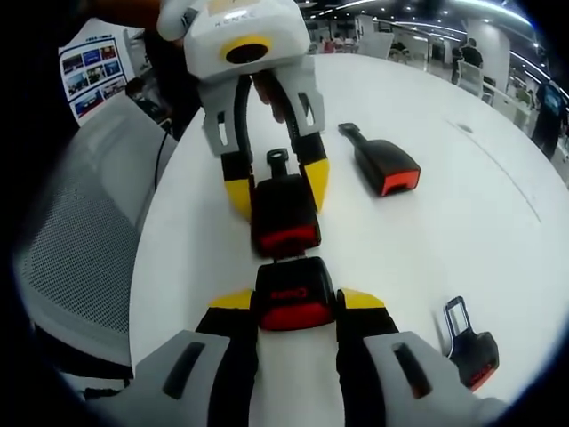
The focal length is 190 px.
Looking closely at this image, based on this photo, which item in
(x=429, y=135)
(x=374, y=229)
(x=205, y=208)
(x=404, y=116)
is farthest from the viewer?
(x=404, y=116)

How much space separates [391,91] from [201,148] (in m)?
0.504

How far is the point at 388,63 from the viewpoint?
74.9cm

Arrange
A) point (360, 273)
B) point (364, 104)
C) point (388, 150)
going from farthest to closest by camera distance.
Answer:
point (364, 104) > point (388, 150) > point (360, 273)

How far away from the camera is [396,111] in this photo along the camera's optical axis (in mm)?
296

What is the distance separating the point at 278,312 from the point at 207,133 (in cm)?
13.8

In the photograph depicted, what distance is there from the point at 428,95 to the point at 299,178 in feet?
1.851

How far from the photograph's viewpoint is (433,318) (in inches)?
3.61

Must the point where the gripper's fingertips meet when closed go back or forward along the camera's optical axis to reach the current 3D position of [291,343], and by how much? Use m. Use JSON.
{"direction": "back", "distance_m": 0.019}

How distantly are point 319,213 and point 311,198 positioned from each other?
1.9 centimetres

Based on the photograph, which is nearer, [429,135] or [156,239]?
[156,239]

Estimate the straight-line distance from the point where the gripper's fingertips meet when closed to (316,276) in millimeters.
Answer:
25

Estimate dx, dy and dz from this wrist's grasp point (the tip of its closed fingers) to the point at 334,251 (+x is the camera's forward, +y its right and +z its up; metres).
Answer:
(0.021, 0.032, 0.029)

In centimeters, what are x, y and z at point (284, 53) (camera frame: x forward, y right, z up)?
(8.5, -0.3, 9.4)

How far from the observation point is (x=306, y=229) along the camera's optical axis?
13.2 centimetres

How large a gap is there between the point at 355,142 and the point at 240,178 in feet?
0.536

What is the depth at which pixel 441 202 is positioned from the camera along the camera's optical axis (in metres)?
0.153

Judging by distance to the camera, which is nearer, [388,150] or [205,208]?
[388,150]

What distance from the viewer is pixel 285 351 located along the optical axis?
4.04 inches

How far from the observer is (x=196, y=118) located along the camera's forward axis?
45.8 cm

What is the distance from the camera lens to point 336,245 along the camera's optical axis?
0.150 m

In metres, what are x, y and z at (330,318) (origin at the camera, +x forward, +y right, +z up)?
(0.100, 0.025, -0.066)

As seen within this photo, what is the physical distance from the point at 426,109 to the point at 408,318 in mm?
434

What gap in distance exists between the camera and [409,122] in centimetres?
26.4

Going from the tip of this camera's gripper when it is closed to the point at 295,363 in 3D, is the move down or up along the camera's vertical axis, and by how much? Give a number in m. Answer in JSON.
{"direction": "down", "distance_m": 0.042}

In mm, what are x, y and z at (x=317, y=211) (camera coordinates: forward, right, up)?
(169, 25, -1)

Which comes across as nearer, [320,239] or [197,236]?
[320,239]
